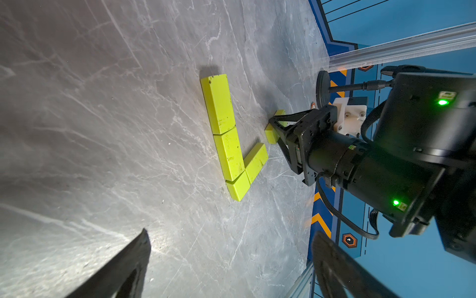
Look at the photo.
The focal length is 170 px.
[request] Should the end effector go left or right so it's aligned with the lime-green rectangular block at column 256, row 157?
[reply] Right, as far as I can tell.
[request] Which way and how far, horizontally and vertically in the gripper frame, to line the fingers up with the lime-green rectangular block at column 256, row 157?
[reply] You'd move 3.8 centimeters right and 4.3 centimeters down.
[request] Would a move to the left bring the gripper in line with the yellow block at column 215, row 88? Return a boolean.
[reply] true
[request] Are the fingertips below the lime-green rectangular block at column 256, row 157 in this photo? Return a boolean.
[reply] True.
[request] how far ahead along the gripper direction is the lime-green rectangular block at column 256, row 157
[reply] Around 16.1 centimeters forward.
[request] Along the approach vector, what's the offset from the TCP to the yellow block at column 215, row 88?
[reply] Something like 12.8 centimeters.
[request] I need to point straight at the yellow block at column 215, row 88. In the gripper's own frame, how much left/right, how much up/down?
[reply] Go 1.8 centimeters left and 5.8 centimeters up.
